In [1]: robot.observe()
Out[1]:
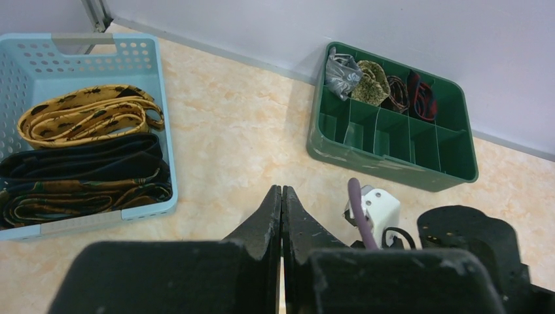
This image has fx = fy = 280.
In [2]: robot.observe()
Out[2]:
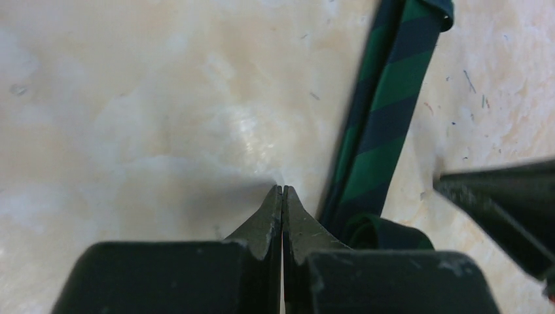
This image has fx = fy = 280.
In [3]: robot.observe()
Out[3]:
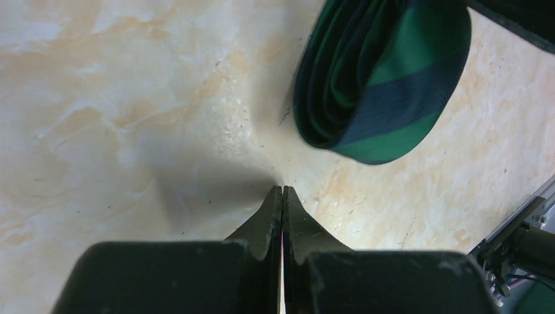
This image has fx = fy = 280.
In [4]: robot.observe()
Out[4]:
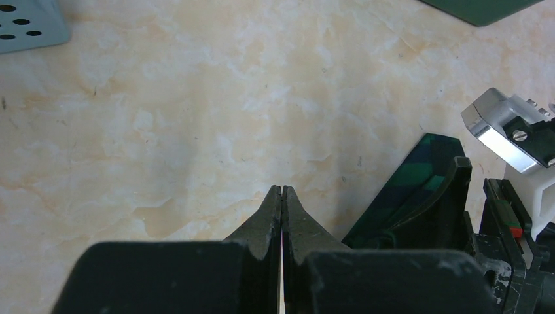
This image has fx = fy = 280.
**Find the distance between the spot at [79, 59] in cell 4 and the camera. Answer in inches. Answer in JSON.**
{"result_in": 8.4}

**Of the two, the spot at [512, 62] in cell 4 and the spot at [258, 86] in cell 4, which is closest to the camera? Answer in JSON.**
{"result": "spot at [258, 86] in cell 4"}

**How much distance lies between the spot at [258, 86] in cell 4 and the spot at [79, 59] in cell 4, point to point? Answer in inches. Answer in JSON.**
{"result_in": 5.6}

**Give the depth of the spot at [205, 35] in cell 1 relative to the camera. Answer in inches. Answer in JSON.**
{"result_in": 23.1}

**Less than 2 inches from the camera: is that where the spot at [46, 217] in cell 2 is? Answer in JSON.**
{"result": false}

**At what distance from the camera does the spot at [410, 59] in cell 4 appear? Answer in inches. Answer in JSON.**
{"result_in": 12.6}

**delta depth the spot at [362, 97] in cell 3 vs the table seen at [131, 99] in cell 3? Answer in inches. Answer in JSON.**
{"result_in": 0.9}

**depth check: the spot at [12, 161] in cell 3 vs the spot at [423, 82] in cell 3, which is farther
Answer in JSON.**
{"result": "spot at [423, 82] in cell 3"}

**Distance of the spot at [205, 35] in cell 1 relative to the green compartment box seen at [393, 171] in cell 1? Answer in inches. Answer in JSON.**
{"result_in": 18.2}

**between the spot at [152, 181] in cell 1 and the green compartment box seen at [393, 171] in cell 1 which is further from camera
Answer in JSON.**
{"result": "green compartment box seen at [393, 171] in cell 1"}

